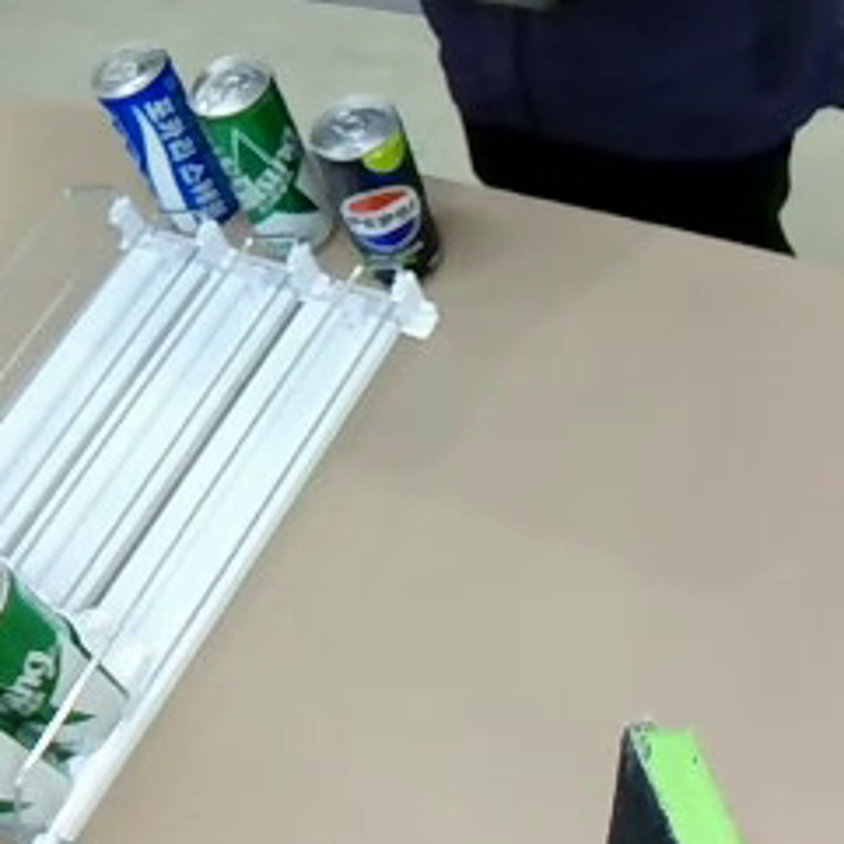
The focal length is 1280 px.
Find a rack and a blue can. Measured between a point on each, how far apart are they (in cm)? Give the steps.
Rack: pixel (127, 460), depth ≈ 74.7 cm
Blue can: pixel (141, 92), depth ≈ 76.0 cm
Gap in the image plane ≈ 22.1 cm
Depth gap = 76.0 - 74.7 = 1.3 cm
Distance = sqrt(gap in the image plane^2 + depth gap^2) = sqrt(22.1^2 + 1.3^2) = 22.1 cm
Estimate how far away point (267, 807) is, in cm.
59.7
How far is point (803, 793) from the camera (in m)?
0.516
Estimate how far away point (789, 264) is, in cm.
67.9
